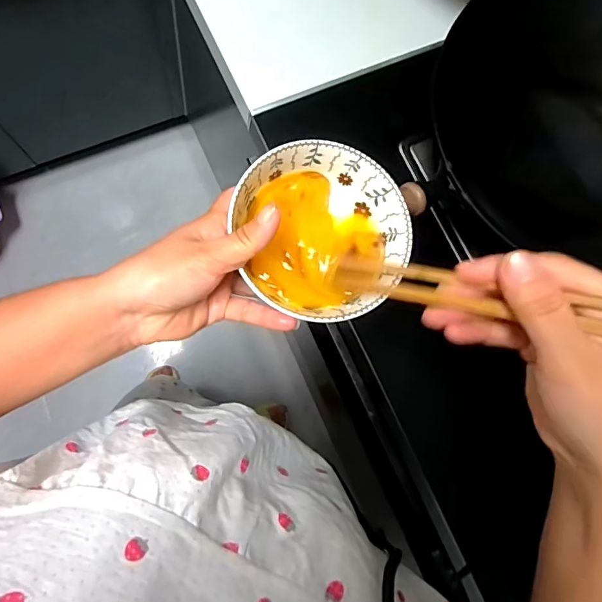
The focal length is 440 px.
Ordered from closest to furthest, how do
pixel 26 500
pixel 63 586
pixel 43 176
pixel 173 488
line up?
pixel 63 586 → pixel 26 500 → pixel 173 488 → pixel 43 176

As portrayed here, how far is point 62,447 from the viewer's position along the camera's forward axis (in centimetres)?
25.2

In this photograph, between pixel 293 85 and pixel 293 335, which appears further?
pixel 293 335

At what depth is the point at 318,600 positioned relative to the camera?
0.762ft

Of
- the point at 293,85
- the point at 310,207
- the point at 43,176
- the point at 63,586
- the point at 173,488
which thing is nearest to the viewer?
the point at 63,586

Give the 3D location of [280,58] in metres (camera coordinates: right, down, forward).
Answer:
(-0.034, -0.358, 0.606)

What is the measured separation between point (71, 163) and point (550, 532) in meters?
1.418

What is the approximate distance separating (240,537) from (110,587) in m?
0.073

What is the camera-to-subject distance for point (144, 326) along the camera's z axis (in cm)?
24.0

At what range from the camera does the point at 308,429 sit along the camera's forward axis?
4.315ft

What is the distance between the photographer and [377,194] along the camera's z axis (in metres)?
0.300

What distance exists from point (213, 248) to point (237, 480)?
0.136m

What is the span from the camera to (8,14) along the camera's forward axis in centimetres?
82.9

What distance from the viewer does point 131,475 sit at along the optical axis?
0.722 feet

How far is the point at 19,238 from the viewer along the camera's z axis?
48.90 inches

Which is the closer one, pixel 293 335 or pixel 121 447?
pixel 121 447

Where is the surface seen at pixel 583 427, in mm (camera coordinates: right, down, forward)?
(117, 51, 222)

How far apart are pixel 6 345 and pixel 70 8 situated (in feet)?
3.785

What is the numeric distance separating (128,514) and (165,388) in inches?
23.42

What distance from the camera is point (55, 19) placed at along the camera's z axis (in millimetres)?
948

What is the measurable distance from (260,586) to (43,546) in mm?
100

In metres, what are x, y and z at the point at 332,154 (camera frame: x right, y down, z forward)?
(0.018, -0.099, 0.287)

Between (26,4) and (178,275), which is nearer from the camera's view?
(178,275)
